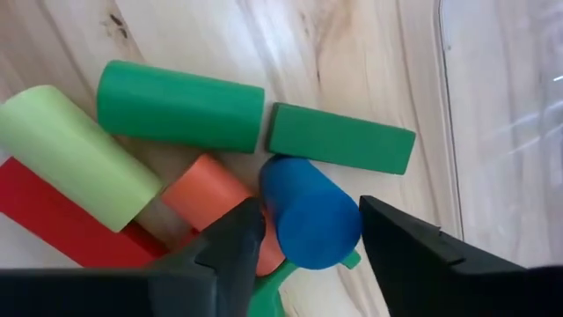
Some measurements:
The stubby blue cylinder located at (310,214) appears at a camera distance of 9.3 cm.
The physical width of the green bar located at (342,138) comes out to 2.4 cm.
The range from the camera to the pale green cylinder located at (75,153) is 10.8 cm.
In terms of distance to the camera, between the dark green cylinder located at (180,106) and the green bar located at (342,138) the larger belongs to the green bar.
